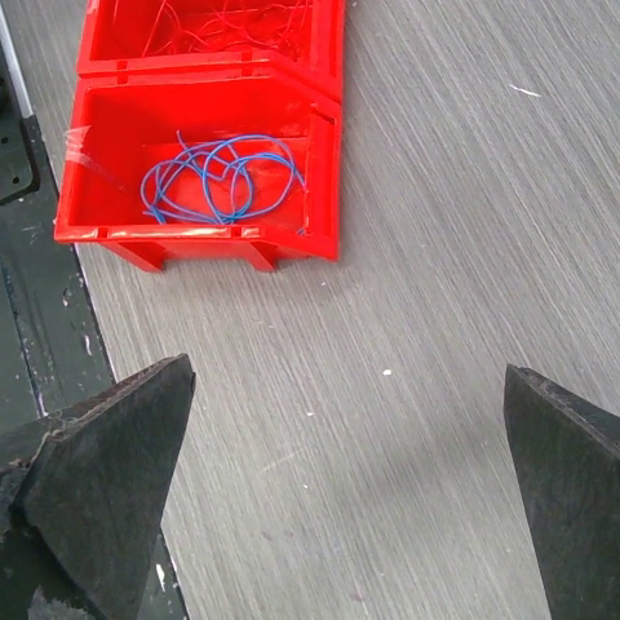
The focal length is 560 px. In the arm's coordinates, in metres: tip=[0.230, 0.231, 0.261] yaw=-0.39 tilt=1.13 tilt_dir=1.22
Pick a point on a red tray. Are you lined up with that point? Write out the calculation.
Red tray: at (233, 102)
Spot straight below the gripper: (387, 422)
Offset right in the image ≈ -0.105 m
Offset up in the image ≈ 0.223 m
Image right, in the arm's axes = (cos(yaw), sin(yaw)) = (cos(-0.39), sin(-0.39)) = (0.925, -0.380)
Image up, in the arm's axes = (-sin(yaw), cos(yaw)) = (0.380, 0.925)
Move = offset right × image right + offset up × image up = -0.105 × (0.925, -0.380) + 0.223 × (0.380, 0.925) = (-0.012, 0.246) m
Target = tip + move = (0.230, 0.231) + (-0.012, 0.246) = (0.218, 0.477) m
Length of the move = √((-0.012)² + 0.246²) = 0.246 m
Lined up (within 0.02 m)? 0.246 ≥ 0.02, so no
